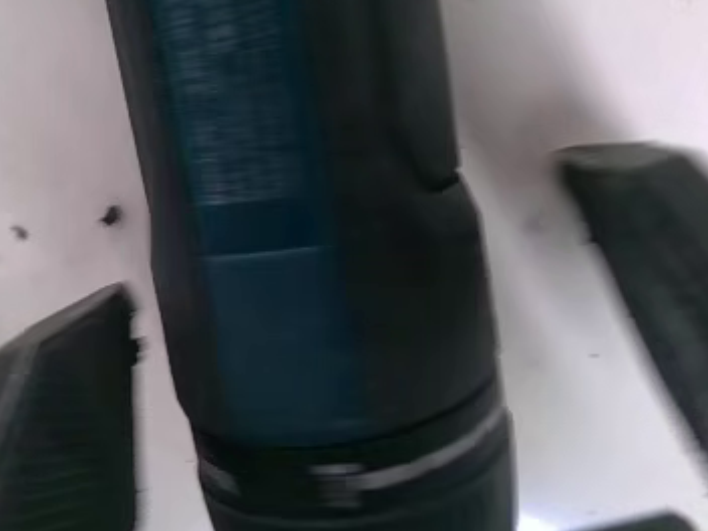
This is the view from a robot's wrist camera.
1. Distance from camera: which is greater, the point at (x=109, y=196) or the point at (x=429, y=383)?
point at (x=109, y=196)
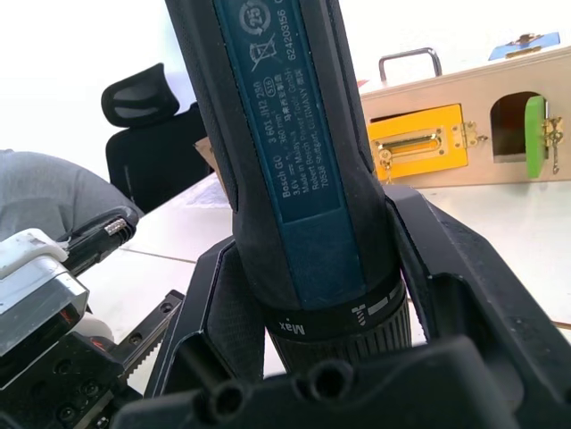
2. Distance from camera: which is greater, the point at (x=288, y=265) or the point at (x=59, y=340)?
point at (x=59, y=340)
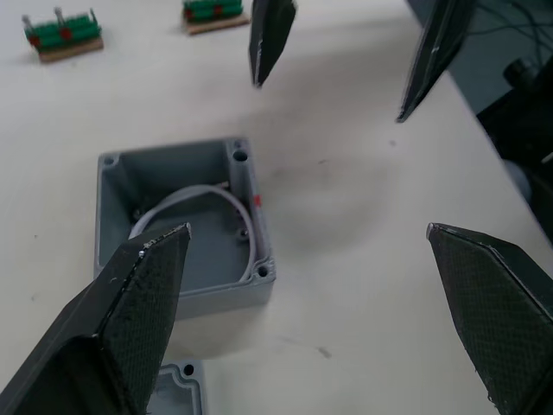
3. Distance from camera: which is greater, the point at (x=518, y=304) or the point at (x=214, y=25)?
point at (x=214, y=25)
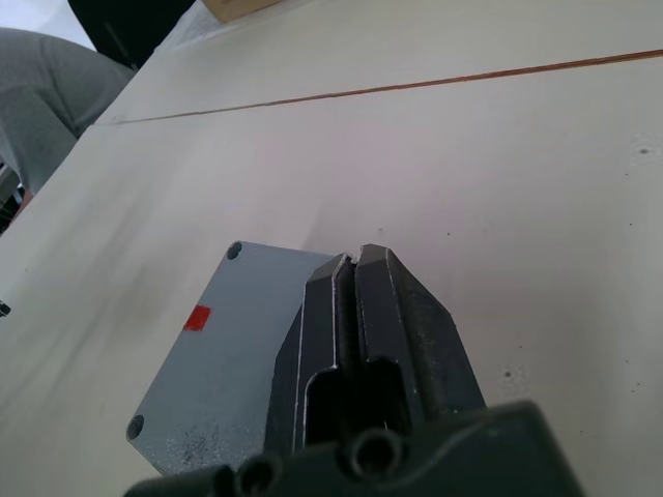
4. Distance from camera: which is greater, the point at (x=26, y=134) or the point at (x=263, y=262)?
point at (x=26, y=134)
